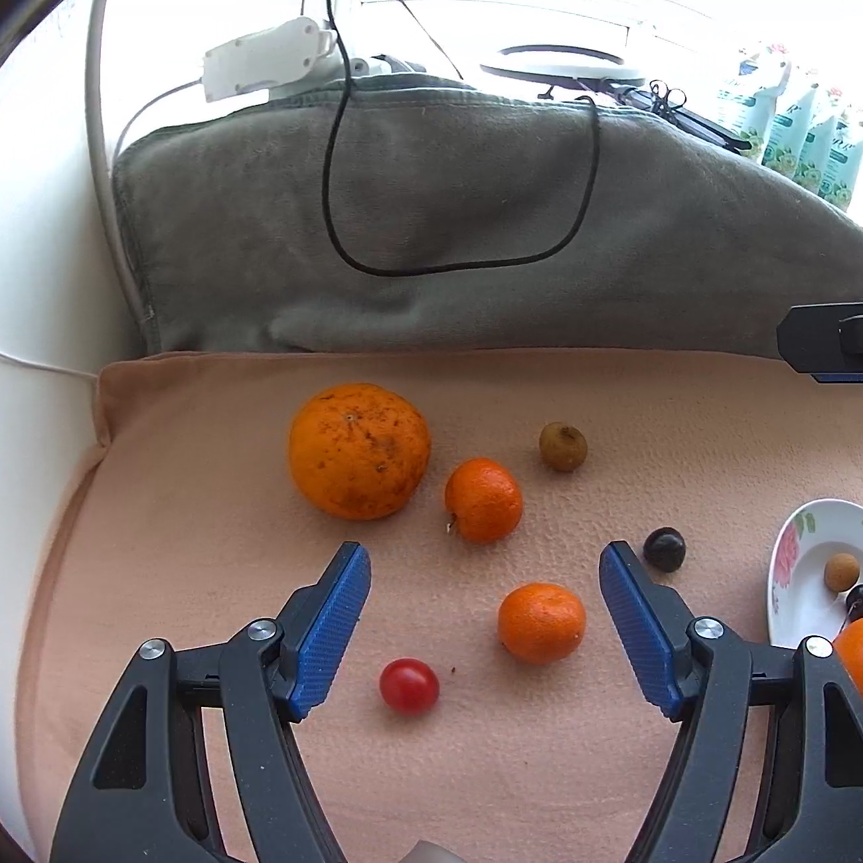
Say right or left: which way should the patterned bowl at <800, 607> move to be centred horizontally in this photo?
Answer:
left
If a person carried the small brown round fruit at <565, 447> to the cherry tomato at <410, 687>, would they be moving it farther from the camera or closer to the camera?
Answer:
closer
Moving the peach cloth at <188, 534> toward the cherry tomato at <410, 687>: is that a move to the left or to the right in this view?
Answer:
right
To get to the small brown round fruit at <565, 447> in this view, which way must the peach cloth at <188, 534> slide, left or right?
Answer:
right
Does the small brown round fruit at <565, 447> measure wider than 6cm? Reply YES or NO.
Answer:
NO.
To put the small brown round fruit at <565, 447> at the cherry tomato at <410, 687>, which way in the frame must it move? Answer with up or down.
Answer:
down
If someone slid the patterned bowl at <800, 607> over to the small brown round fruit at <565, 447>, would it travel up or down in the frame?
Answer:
up
